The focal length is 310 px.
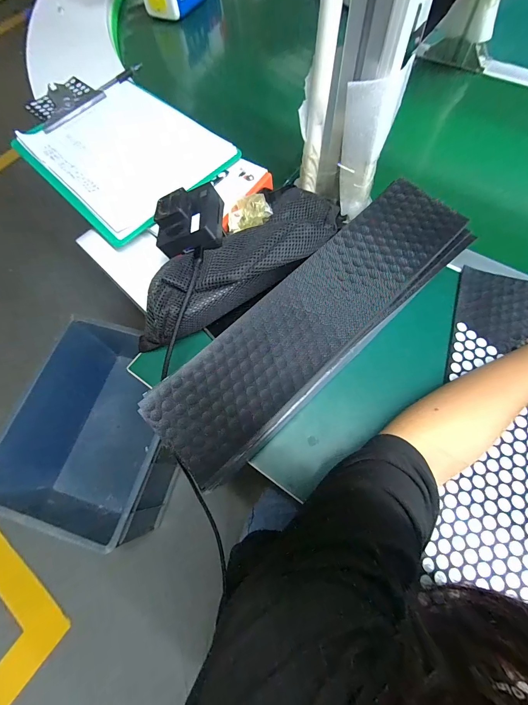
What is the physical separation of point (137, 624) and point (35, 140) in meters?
1.351

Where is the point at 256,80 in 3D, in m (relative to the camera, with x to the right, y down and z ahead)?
(-0.033, -1.170, 1.312)

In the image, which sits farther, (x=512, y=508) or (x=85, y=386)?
(x=85, y=386)

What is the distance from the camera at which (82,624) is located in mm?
985

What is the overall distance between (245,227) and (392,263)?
18.2 cm

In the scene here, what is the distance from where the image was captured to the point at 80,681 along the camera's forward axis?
0.955 meters

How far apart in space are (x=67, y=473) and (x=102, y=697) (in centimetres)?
69.3

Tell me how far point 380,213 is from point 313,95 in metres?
0.146

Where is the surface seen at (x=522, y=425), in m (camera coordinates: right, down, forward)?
(0.275, 0.078, 0.327)

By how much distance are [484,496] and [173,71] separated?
1083 millimetres

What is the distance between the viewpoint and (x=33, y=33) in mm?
653

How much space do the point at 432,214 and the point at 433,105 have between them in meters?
0.492

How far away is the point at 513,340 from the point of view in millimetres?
359

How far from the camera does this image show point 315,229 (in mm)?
363

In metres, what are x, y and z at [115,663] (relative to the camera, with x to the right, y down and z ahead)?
(-0.479, 1.001, 0.989)

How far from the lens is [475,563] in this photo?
286 mm

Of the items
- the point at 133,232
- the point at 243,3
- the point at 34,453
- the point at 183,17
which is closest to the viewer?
the point at 133,232

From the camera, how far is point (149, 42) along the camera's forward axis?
74.9 cm

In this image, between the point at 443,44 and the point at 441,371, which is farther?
the point at 443,44

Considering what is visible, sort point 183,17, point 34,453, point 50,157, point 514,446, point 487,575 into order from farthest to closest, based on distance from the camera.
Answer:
point 34,453, point 183,17, point 50,157, point 514,446, point 487,575

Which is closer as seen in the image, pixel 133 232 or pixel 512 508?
pixel 512 508

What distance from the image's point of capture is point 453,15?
0.545 metres

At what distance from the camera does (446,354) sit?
1.185 ft
